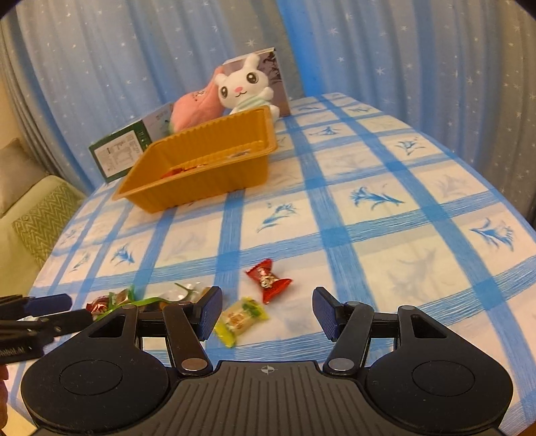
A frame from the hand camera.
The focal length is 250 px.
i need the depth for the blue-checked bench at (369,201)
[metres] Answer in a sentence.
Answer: In camera coordinates, the blue-checked bench at (369,201) has a depth of 0.280 metres.
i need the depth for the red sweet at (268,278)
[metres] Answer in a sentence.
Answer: In camera coordinates, the red sweet at (268,278) has a depth of 0.215 metres.
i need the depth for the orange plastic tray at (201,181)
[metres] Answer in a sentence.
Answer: In camera coordinates, the orange plastic tray at (201,181) has a depth of 0.350 metres.
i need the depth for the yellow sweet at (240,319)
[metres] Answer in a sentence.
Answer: In camera coordinates, the yellow sweet at (240,319) has a depth of 0.197 metres.
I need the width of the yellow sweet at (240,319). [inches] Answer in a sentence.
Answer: The yellow sweet at (240,319) is approximately 1.0 inches in width.
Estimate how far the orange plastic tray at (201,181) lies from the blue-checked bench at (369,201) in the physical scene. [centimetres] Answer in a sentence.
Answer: The straight-line distance between the blue-checked bench at (369,201) and the orange plastic tray at (201,181) is 23.0 centimetres.
